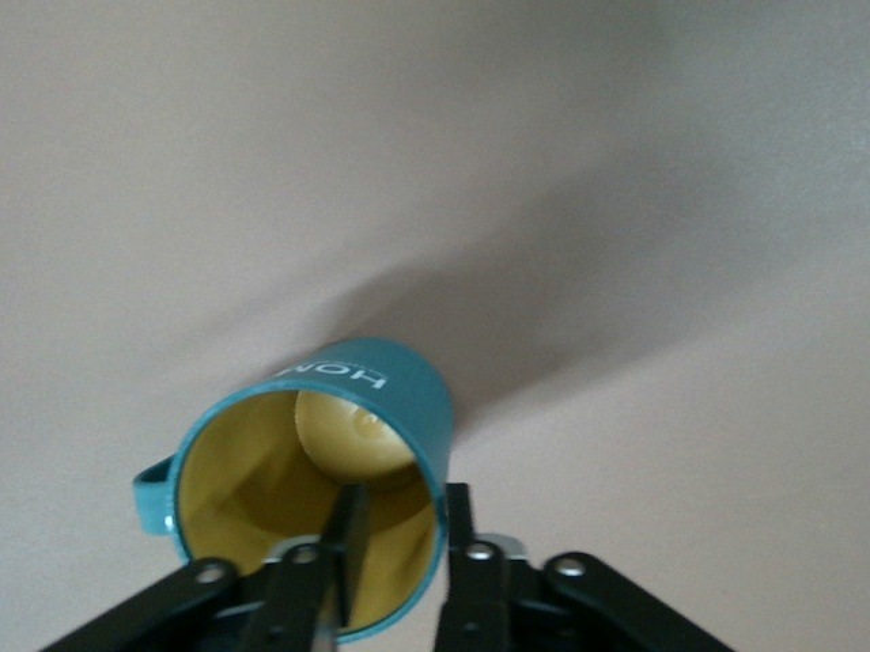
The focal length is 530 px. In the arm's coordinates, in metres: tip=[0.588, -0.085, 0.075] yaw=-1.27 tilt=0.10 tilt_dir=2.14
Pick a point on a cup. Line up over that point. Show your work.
Cup: at (394, 387)
Spot straight below the gripper: (428, 434)
Gap right in the image ≈ -0.002 m
Gap up in the image ≈ 0.039 m
Image right, in the arm's axes = (cos(yaw), sin(yaw)) = (cos(-1.27), sin(-1.27)) = (0.296, -0.955)
Image up, in the arm's axes = (-sin(yaw), cos(yaw)) = (0.955, 0.296)
Move = gap right * image right + gap up * image up = -0.002 * (0.296, -0.955) + 0.039 * (0.955, 0.296) = (0.037, 0.013) m
Goal = tip + move = (0.588, -0.085) + (0.037, 0.013) = (0.625, -0.072) m
Length of the move = sqrt(0.037^2 + 0.013^2) = 0.039 m
Lined up before the move (within 0.02 m)? 0.039 >= 0.02, so no
